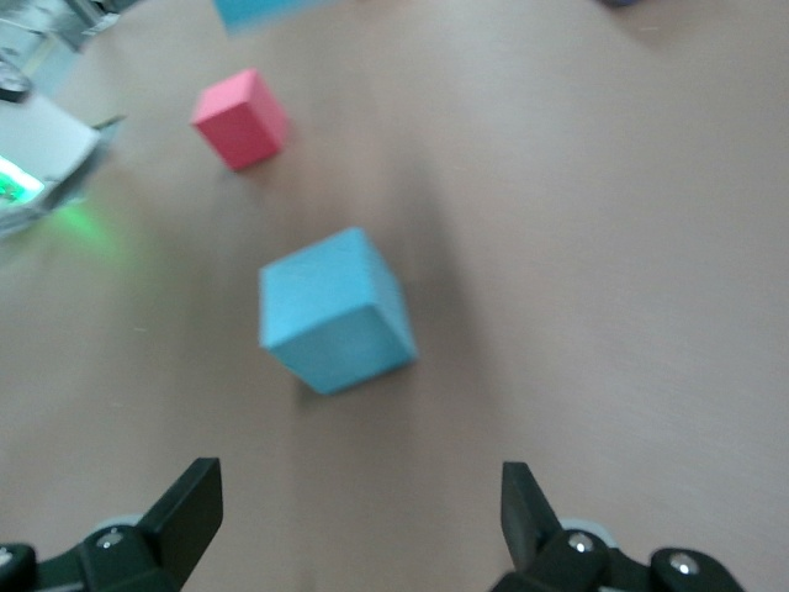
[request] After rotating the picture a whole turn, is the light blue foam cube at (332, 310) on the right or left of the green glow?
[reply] Right.
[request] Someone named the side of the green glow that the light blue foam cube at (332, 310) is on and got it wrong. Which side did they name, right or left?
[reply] Left.
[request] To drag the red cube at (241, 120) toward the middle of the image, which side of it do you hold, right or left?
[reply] Right.
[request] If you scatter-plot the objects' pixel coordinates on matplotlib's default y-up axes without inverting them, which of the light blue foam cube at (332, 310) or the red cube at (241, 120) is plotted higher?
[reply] The light blue foam cube.
